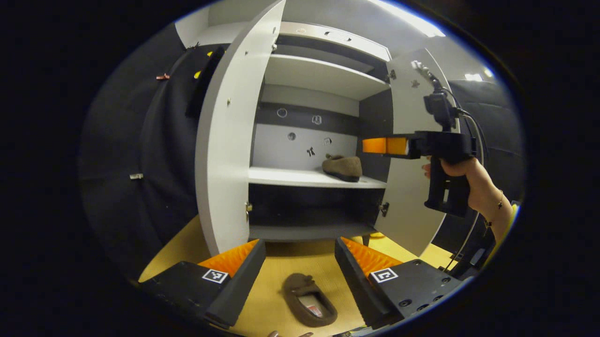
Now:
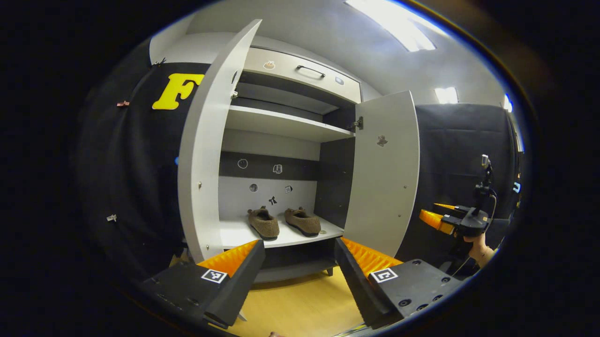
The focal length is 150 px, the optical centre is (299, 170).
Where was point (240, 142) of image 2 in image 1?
[280, 95]
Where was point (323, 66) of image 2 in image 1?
[349, 34]
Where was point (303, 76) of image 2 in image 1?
[332, 38]
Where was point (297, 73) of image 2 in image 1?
[327, 36]
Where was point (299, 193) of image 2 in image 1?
[339, 146]
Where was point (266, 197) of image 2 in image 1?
[304, 147]
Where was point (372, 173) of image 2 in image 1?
[411, 115]
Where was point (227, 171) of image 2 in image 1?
[265, 119]
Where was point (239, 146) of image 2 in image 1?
[279, 98]
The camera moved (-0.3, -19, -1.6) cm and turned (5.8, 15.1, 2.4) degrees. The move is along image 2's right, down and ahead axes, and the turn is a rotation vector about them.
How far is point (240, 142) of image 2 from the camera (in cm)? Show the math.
Same point in image 1: (280, 95)
Lens distortion: too large to triangulate
Estimated depth ≈ 61.7 cm
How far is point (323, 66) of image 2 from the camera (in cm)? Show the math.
Same point in image 1: (349, 34)
Lens distortion: too large to triangulate
Estimated depth ≈ 49.0 cm
